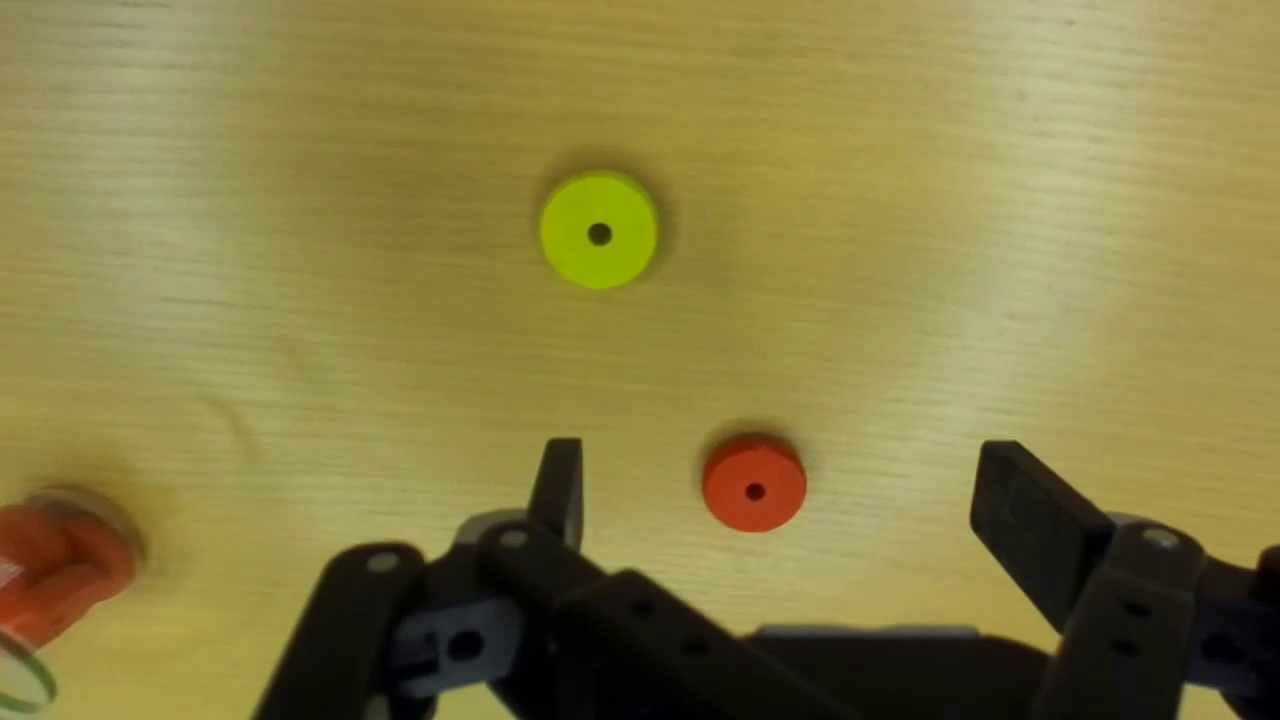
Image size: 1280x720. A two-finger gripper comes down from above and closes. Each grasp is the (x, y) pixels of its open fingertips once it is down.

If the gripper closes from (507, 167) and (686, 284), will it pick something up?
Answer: Yes

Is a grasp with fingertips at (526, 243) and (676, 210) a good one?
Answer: Yes

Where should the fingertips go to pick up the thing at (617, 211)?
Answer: [[511, 195], [686, 256]]

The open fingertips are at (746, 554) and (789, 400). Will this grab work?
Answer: Yes

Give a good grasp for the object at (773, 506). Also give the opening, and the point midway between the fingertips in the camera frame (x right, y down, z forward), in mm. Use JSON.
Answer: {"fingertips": [[675, 491], [832, 466]], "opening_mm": 58, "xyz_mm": [39, 43, 270]}

